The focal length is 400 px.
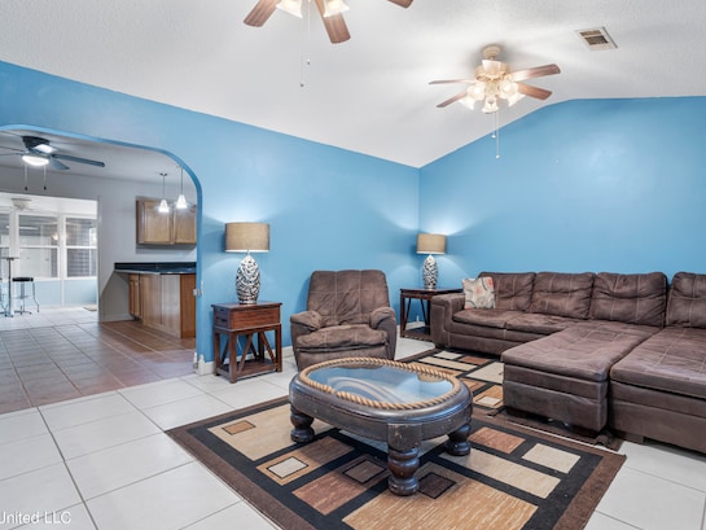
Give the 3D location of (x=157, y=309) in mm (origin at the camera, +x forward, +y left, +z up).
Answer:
(6275, 2984, -678)

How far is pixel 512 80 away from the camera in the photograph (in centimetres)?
319

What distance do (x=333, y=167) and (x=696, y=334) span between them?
4000 millimetres

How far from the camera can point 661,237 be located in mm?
3972

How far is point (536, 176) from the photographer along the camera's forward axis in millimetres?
4863

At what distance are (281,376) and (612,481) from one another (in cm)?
274

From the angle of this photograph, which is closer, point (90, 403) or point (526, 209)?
point (90, 403)

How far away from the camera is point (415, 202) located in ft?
20.0

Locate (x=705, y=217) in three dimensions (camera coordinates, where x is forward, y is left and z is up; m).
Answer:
(3.73, -3.43, 0.47)

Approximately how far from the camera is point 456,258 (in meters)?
5.68

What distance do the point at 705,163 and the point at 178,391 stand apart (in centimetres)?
532

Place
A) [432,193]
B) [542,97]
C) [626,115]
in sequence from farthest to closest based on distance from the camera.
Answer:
1. [432,193]
2. [626,115]
3. [542,97]

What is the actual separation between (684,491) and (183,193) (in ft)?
27.3

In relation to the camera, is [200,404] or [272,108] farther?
[272,108]

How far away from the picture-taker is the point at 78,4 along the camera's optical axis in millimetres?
2505

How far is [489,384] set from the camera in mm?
3500

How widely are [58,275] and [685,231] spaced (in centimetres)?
1125

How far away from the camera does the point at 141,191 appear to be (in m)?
7.60

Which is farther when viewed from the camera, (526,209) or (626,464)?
(526,209)

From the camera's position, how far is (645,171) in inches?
160

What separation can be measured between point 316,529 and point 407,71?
351 centimetres

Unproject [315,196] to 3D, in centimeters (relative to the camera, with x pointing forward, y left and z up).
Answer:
(478, 44, 81)

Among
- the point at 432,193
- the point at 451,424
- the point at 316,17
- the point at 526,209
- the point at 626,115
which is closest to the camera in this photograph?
the point at 451,424
